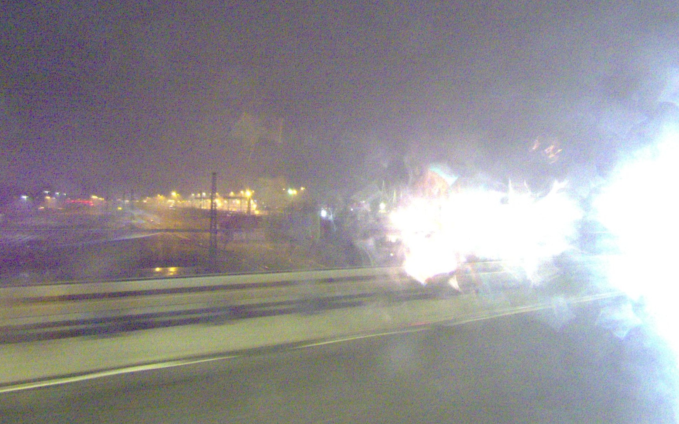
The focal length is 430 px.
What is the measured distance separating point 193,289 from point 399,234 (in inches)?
254

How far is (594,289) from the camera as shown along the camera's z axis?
926 cm

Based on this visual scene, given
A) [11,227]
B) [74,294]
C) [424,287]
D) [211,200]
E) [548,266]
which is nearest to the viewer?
[74,294]

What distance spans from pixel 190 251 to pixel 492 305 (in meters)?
5.58

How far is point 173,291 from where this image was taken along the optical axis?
202 inches

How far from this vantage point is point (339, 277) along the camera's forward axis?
6351 millimetres

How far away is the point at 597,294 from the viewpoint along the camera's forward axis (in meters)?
8.90

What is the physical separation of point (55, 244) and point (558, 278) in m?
10.2

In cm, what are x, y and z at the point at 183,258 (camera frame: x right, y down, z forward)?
(-288, 83, 793)

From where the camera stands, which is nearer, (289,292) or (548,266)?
(289,292)

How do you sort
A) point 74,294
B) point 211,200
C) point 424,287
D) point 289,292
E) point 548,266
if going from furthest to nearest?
point 211,200 > point 548,266 > point 424,287 > point 289,292 > point 74,294

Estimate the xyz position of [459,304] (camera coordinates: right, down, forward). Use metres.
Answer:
(2.05, 1.51, 7.28)

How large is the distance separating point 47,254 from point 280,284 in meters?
4.10

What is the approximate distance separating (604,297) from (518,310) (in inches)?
104

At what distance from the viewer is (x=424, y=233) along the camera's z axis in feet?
36.8

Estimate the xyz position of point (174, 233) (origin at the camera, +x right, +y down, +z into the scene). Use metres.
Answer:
(-3.06, 0.38, 7.98)

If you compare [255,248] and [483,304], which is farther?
[255,248]

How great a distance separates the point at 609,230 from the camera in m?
17.7

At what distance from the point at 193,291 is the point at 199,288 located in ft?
0.25

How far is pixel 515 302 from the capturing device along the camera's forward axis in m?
7.73

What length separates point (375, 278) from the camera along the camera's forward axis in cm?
662

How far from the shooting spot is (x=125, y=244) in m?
7.53
